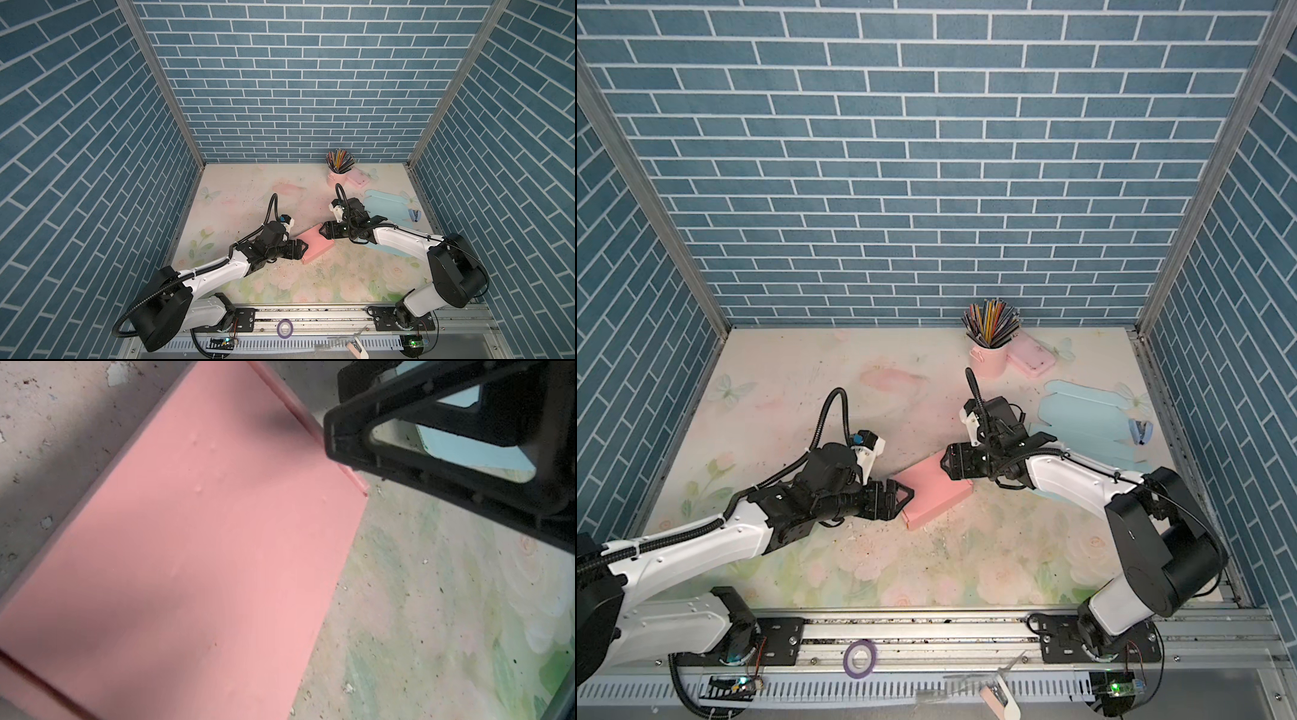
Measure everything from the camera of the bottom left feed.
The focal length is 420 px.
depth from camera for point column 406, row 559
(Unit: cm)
Depth: 30.4 cm.
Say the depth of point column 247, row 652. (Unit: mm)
I'd say 154 mm.
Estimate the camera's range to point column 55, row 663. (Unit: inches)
4.3 in.
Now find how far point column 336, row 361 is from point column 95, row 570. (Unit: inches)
My estimate is 9.0 in.
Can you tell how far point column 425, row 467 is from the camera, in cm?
Looks like 14.5 cm.
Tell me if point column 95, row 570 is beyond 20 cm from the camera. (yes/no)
No.
